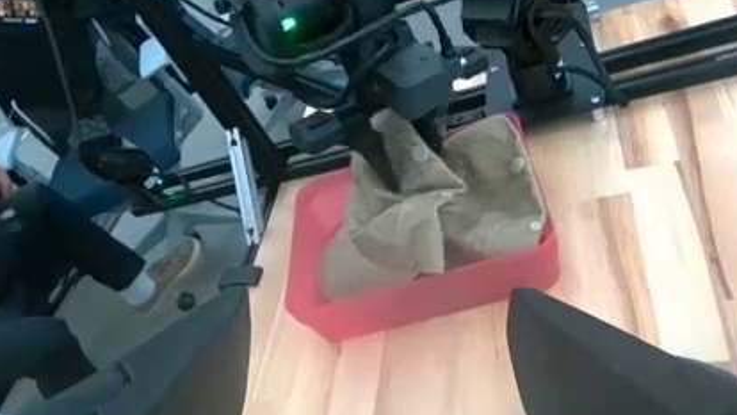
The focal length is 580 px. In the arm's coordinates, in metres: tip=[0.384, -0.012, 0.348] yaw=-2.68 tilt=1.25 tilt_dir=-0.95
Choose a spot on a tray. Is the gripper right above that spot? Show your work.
Tray: at (424, 291)
Going straight down, the gripper lands: below the image
Gap right in the image ≈ -0.066 m
Gap up in the image ≈ 0.274 m
Image right, in the arm's axes = (cos(yaw), sin(yaw)) = (cos(-2.68), sin(-2.68)) = (-0.895, -0.445)
Image up, in the arm's axes = (-sin(yaw), cos(yaw)) = (0.445, -0.895)
Move = gap right × image right + gap up × image up = -0.066 × (-0.895, -0.445) + 0.274 × (0.445, -0.895) = (0.181, -0.216) m
Goal = tip + move = (0.384, -0.012) + (0.181, -0.216) = (0.565, -0.228) m
Distance to move = √(0.181² + (-0.216)²) = 0.282 m
Lined up (within 0.02 m)? 0.282 ≥ 0.02, so no
